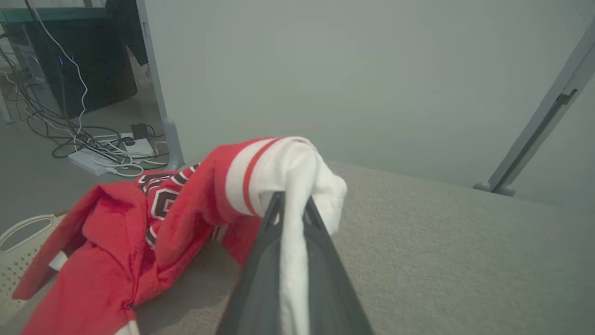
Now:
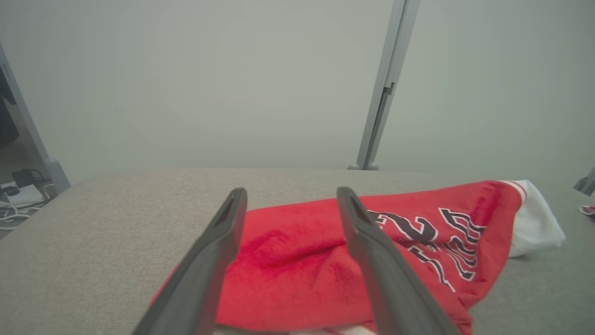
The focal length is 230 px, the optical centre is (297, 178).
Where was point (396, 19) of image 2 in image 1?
out of view
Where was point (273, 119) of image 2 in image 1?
[400, 114]
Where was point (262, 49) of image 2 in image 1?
[414, 27]
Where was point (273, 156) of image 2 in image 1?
[386, 155]
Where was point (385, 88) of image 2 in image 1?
[561, 95]
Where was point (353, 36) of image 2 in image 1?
[542, 21]
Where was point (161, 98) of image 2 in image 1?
[284, 74]
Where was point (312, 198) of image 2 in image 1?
[497, 240]
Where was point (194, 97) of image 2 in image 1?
[318, 76]
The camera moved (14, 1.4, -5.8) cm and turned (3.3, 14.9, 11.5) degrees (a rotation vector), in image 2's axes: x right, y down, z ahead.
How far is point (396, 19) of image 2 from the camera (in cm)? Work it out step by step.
Same point in image 1: out of view, so can't triangulate
Estimated depth ≈ 57.6 cm
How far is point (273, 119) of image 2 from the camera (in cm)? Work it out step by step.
Same point in image 1: (400, 114)
Lens distortion: small
With the camera's turn undone = (400, 114) rotated by (-3.3, -14.9, -11.5) degrees = (322, 120)
Shift in x = 322 - 273 = 49 px
Pixels from centre = 322 - 297 = 25 px
Depth = (focal length × move right - pixels from centre × move ahead) / shift = (230 × 14 - 25 × (-5.8)) / 49 = (3220 - (-145)) / 49 = 3365 / 49 = 68.7 cm
